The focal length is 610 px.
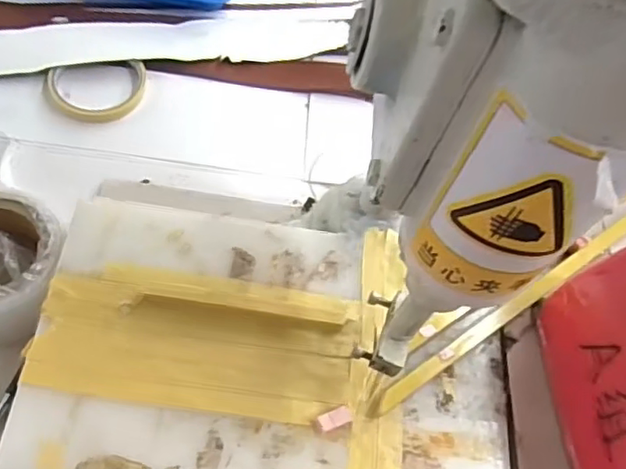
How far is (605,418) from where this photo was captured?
0.35 meters

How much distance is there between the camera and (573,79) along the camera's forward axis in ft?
0.57

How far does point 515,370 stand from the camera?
0.41m

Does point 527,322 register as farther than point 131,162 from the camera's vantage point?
No

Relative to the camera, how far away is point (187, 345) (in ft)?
1.22

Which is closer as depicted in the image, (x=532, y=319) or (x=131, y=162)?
(x=532, y=319)

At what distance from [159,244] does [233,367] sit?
10.2 cm

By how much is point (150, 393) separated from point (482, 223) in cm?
22.6

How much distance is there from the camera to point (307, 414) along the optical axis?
36.2 centimetres

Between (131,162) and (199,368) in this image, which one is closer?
(199,368)

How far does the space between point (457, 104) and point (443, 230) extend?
54 mm

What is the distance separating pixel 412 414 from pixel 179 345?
0.15 meters

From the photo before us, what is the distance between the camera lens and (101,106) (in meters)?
0.54

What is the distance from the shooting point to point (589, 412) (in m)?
0.36

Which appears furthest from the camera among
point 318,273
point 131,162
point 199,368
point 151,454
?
point 131,162

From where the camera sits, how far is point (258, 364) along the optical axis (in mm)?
374

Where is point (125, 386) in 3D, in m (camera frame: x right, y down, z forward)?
(-0.115, 0.093, 0.350)

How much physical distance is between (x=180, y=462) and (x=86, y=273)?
13.7 centimetres

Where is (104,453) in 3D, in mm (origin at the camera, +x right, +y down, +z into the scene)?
(-121, 127, 327)

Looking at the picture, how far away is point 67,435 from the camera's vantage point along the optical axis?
1.070 ft

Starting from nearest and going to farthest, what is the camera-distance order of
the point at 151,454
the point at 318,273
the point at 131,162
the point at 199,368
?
the point at 151,454
the point at 199,368
the point at 318,273
the point at 131,162

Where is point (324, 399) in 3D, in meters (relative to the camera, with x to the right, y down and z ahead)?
(0.006, 0.103, 0.372)

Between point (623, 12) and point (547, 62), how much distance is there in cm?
2.2
